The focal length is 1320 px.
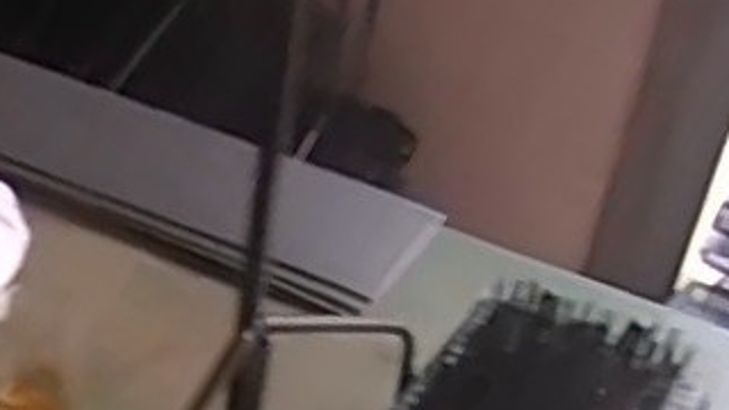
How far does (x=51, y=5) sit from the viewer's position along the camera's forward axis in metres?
1.564

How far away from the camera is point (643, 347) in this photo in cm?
74.4

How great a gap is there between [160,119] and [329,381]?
0.392 meters

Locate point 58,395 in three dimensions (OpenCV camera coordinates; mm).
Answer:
(-186, 115, 786)

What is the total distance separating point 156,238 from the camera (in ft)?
3.288

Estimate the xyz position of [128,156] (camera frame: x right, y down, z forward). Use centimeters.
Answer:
(-20.6, -4.3, 115.1)

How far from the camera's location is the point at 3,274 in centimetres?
86.8

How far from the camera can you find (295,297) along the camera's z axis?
3.062ft

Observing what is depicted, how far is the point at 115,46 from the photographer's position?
1.617 meters

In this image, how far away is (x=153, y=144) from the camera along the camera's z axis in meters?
1.137

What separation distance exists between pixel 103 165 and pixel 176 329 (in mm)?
379

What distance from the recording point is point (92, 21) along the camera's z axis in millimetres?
1589

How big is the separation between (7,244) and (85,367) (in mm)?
131

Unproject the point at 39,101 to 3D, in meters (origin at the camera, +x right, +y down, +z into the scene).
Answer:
(-0.282, -0.090, 1.143)

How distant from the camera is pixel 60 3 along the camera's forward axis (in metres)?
1.558
